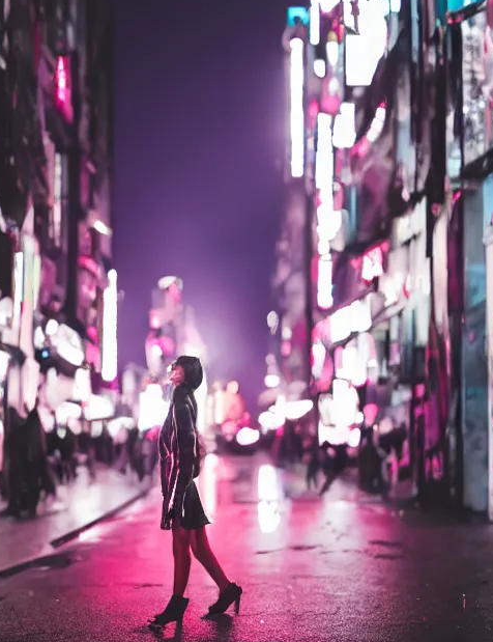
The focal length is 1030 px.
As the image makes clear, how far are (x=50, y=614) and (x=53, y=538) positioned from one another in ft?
21.9

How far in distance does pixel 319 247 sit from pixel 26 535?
36.4 m

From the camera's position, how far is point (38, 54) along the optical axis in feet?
122

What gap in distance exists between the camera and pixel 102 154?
6666 centimetres

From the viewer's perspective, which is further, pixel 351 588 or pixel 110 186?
pixel 110 186

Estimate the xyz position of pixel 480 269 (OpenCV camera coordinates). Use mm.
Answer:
(4653, -1032, 20403)

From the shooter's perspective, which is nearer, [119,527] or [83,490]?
[119,527]

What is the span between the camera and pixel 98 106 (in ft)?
214

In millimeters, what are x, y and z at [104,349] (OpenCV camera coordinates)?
(-8611, 1688, 62109)

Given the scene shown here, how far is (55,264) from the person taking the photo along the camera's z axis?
46.3 meters

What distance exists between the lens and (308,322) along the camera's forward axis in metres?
74.8

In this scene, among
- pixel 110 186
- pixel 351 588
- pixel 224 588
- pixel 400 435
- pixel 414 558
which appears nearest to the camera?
pixel 224 588

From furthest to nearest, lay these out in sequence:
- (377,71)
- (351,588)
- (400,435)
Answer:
(377,71), (400,435), (351,588)

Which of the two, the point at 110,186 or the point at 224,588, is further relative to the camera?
the point at 110,186

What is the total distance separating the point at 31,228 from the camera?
35.0 metres

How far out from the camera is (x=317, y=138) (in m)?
47.2

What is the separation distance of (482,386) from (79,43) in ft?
134

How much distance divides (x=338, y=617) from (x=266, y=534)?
812cm

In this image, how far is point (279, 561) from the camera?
12.9 m

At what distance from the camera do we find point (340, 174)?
4229cm

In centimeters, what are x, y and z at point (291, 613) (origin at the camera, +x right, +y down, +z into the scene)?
(39, 252, 889)

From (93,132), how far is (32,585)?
52012 mm

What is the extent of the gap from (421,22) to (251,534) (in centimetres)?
1337
